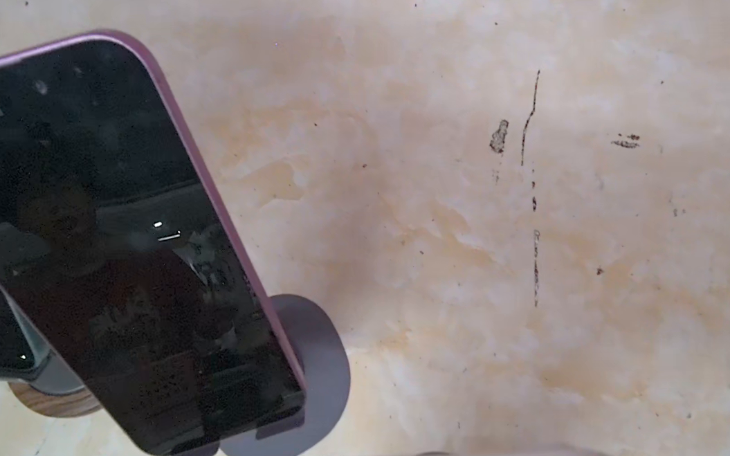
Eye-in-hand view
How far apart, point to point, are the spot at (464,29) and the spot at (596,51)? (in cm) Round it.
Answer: About 9 centimeters.
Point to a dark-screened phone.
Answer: (90,242)
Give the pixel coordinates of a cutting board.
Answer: I can't spot any cutting board.
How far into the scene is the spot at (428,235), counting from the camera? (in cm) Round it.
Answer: About 28 centimeters.
